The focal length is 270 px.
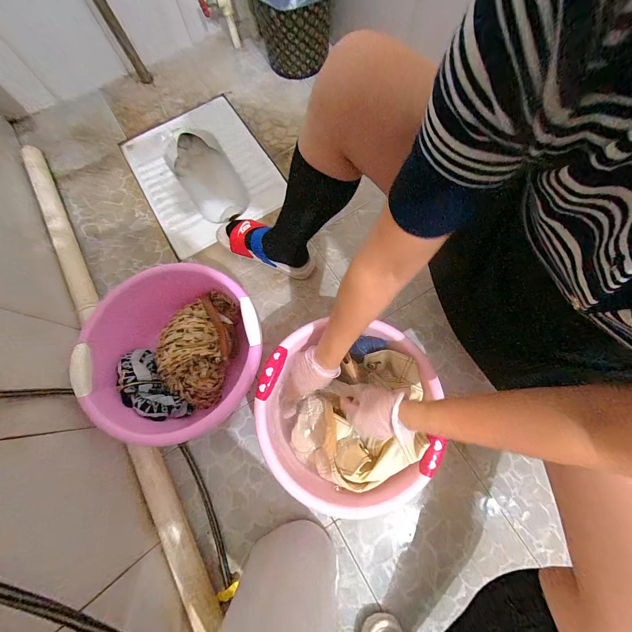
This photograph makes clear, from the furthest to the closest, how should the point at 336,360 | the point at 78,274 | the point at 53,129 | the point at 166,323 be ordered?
the point at 53,129, the point at 78,274, the point at 166,323, the point at 336,360

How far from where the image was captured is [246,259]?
721mm

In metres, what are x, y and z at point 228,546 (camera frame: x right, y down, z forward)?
(-0.178, 0.468, 0.557)

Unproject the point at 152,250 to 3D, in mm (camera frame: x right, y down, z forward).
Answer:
(-446, -178, 749)

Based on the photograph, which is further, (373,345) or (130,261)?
(130,261)

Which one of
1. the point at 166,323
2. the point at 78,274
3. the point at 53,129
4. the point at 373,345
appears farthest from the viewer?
the point at 53,129

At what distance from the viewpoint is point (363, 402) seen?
17.14 inches

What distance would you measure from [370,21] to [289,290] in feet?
2.930

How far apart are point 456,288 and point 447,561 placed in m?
0.536

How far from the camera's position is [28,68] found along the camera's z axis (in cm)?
85.1

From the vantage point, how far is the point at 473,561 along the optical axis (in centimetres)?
54.0

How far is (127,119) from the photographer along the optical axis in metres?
0.868

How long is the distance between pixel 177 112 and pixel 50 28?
1.220 feet

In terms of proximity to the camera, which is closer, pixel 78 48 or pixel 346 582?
pixel 346 582

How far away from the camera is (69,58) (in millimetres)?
851

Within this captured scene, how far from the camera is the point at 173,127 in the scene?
85.2cm

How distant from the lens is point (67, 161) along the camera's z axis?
0.834 meters

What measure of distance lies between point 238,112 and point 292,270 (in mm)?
573

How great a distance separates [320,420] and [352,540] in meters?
0.272

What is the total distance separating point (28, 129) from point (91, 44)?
1.056 ft

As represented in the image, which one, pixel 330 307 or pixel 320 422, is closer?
pixel 320 422

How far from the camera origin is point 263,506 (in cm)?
57.2

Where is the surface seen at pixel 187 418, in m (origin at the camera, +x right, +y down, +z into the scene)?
(-0.274, 0.219, 0.588)
